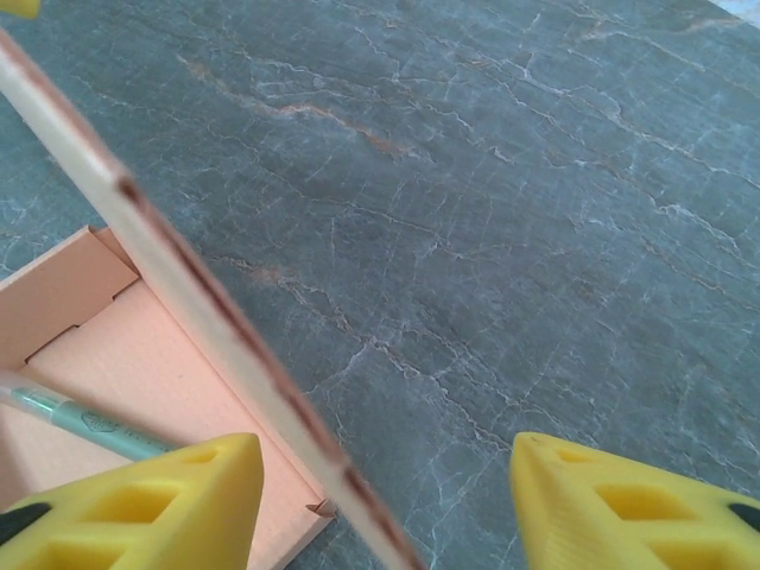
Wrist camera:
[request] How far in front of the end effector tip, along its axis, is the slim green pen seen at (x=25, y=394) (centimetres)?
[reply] 8.6cm.
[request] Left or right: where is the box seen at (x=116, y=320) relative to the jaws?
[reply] Left.
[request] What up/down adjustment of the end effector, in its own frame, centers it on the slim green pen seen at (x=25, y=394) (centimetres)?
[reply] Down by 5.6cm.
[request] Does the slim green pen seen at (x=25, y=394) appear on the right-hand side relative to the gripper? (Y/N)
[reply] N.
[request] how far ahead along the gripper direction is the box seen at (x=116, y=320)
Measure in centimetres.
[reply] 12.0cm.
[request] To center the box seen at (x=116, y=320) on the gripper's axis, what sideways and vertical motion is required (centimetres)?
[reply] Left by 12.8cm; down by 4.0cm.
